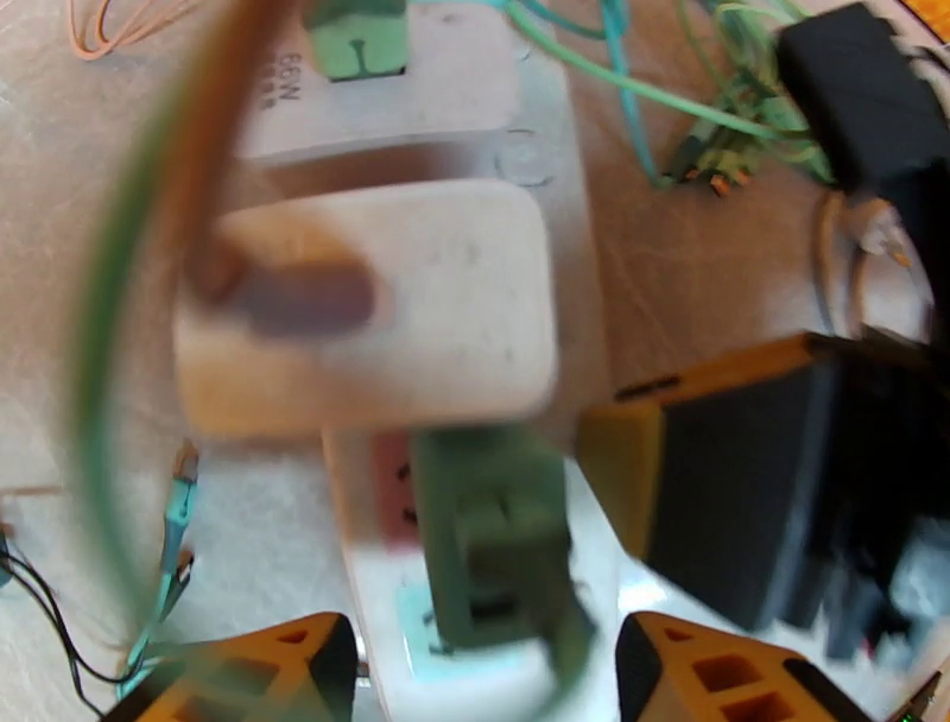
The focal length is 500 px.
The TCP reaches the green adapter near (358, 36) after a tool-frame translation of 0.020 m to the left, 0.102 m up and 0.016 m forward.
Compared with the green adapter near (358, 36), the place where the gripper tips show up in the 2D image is lower.
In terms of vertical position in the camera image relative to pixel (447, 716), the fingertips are further up.
